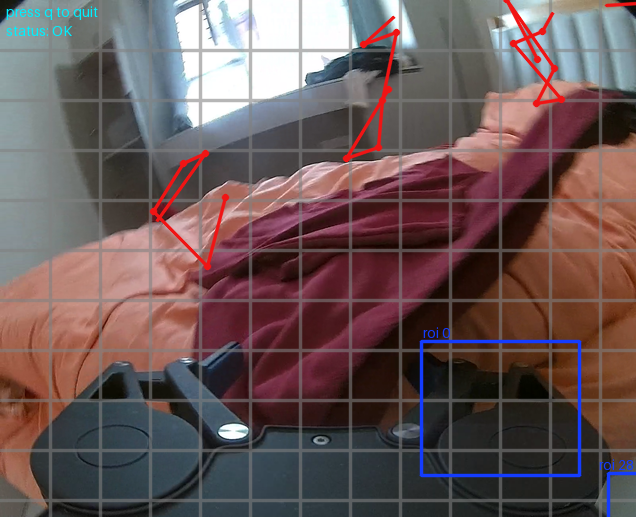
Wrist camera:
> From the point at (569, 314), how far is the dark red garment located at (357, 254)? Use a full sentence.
distance from the point at (569, 314) to the dark red garment located at (357, 254) is roughly 8.8 inches
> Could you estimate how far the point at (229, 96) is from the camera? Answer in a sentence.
The distance from the camera to the point at (229, 96) comes out to 84.8 inches.
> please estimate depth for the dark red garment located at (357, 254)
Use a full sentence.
The z-distance from the camera to the dark red garment located at (357, 254) is 10.8 inches.
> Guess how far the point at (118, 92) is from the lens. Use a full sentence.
The point at (118, 92) has a depth from the camera of 70.3 inches.
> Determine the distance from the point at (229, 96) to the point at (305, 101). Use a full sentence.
The straight-line distance between the point at (229, 96) and the point at (305, 101) is 38.2 inches.
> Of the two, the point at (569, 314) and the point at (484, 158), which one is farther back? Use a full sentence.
Of the pair the point at (569, 314) and the point at (484, 158), the one farther out is the point at (484, 158).
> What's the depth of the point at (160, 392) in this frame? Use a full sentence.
From where the picture was taken, the point at (160, 392) is about 3.3 inches away.
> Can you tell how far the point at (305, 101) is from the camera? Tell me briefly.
The depth of the point at (305, 101) is 65.2 inches.
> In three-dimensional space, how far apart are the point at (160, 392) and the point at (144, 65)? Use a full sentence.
The point at (160, 392) and the point at (144, 65) are 98.6 inches apart.
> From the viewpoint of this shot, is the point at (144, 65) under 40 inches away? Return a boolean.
false
